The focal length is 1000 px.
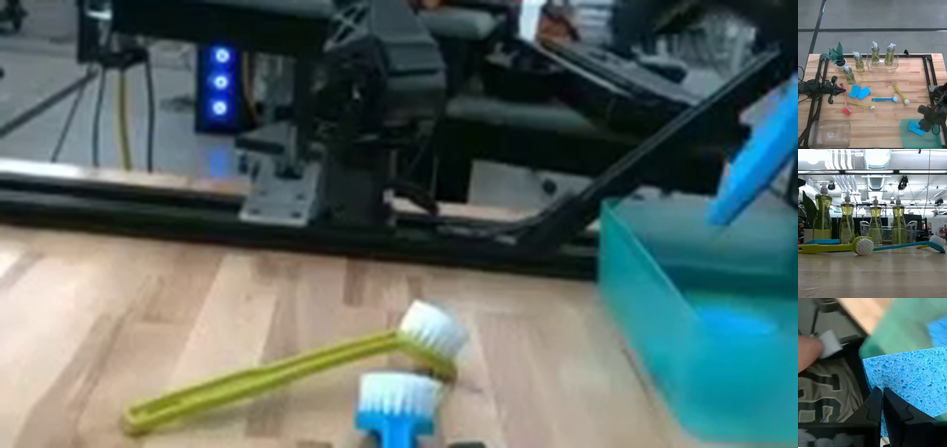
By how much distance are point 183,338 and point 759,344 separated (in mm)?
307

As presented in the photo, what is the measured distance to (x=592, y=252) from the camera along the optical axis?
2.372 ft

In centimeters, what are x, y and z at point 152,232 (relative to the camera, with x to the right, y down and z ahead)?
(-16.8, 0.8, 69.3)

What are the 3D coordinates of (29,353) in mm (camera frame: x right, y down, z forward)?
(-191, 68, 516)

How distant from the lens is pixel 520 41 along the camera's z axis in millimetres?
1057

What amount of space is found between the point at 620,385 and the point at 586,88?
490 mm

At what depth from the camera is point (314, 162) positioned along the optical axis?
2.596 ft

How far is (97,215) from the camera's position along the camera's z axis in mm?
692

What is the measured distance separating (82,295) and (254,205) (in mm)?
183

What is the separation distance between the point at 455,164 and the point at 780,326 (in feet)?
1.215

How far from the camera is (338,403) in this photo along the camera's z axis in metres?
0.505

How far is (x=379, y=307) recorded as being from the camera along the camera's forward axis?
24.59 inches

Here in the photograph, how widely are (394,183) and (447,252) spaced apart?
7.0 cm

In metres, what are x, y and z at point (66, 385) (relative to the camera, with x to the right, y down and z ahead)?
(-0.164, 0.080, 0.491)

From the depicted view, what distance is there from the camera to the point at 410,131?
70.3 centimetres

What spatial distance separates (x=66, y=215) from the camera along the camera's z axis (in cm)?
69.2

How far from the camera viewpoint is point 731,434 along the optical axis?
0.525 m

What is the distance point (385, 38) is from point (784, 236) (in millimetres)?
334
